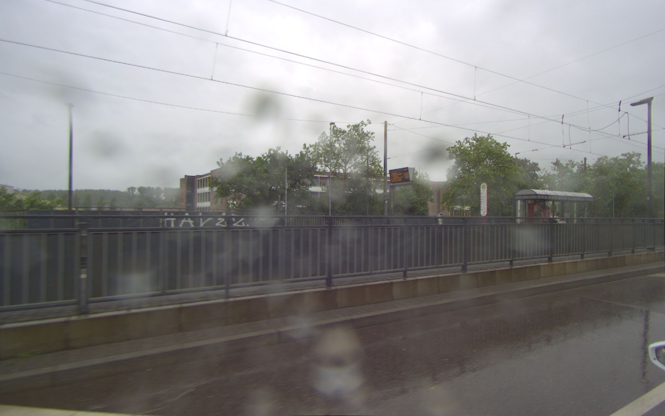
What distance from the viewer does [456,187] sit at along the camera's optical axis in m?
43.8

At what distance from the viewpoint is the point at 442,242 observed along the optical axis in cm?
601

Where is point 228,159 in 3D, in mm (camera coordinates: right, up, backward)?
(-10484, 4855, -33610)

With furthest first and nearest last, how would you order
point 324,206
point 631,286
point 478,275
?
point 324,206 > point 631,286 > point 478,275

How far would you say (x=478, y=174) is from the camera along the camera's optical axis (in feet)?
138

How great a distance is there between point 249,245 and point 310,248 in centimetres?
86

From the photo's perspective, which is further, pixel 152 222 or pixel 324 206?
pixel 324 206

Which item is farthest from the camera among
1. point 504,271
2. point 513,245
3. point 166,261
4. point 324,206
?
point 324,206

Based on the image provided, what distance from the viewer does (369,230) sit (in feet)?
53.6

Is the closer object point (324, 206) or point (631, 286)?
point (631, 286)

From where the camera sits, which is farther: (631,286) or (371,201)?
(371,201)

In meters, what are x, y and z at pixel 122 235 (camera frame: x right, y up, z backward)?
(-7.08, -0.80, -11.37)

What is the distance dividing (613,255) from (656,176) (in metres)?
89.3

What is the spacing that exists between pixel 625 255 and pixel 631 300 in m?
1.64

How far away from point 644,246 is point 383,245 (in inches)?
403

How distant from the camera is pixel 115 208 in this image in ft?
44.6

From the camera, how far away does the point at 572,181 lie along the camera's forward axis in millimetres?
55105

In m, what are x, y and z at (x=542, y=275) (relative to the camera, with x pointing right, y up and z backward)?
(4.34, -1.30, -7.13)

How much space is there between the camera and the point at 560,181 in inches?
2281

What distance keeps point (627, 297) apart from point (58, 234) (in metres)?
17.2

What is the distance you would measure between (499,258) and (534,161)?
209 ft

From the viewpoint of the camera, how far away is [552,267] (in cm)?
755

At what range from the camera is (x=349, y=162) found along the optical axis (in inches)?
1506
